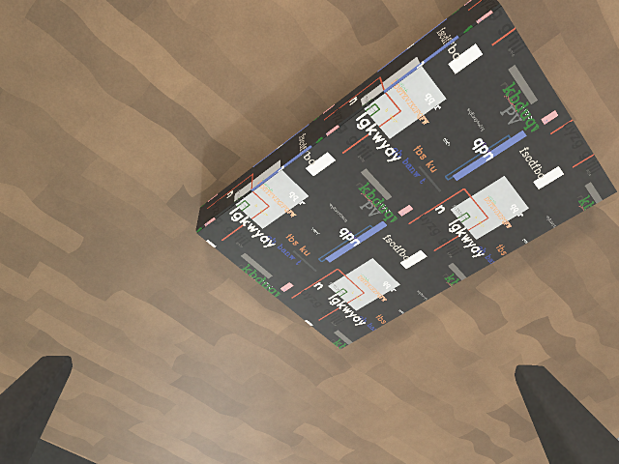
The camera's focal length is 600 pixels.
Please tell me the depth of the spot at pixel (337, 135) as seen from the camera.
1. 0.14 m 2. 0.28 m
2
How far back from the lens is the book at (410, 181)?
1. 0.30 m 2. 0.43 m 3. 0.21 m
1
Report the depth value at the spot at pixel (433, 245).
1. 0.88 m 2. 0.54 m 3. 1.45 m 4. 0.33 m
4
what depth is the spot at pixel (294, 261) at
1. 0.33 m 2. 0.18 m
1
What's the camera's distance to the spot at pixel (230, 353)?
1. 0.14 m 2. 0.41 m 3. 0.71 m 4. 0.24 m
2
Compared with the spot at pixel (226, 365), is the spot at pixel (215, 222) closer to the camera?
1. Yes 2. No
1
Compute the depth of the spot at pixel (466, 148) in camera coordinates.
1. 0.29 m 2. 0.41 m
1
